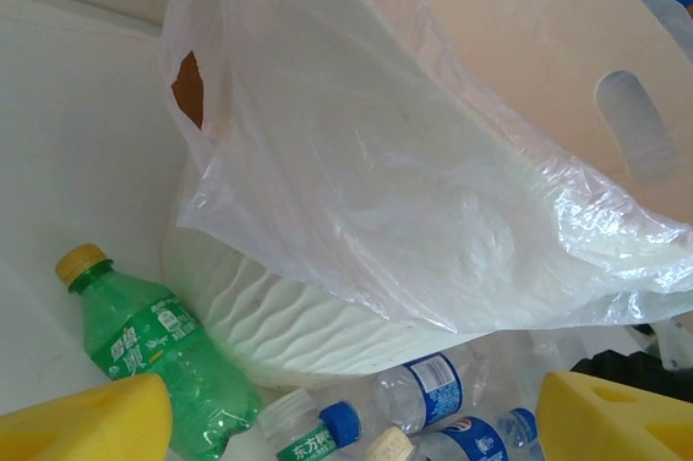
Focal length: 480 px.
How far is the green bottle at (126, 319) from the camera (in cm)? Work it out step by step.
Real span ≈ 15.3 cm
Edges: (68, 255), (231, 435)
Span in the image = sqrt((231 - 68)^2 + (435 - 255)^2) = 243 px
Depth = focal length * real span / span in the image = 480 * 15.3 / 243 = 30.2 cm
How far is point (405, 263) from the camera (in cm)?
17.2
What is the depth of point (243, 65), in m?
0.160
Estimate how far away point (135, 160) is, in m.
0.409
